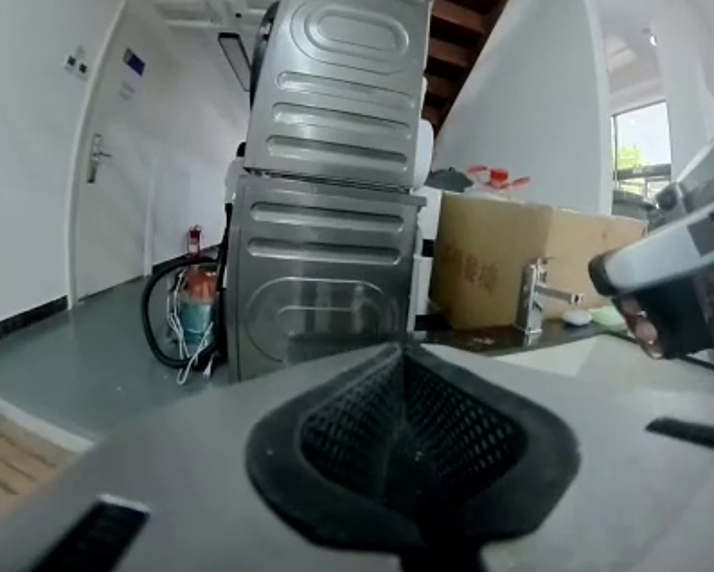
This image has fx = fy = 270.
The stacked metal appliance seen at (331, 211) is at a depth of 0.70 meters.
Taking depth into account, the stacked metal appliance seen at (331, 211) and pixel (493, 89) are 1.61 meters apart.
The real-world distance between pixel (211, 276) and pixel (175, 89) is approximately 2.18 meters.
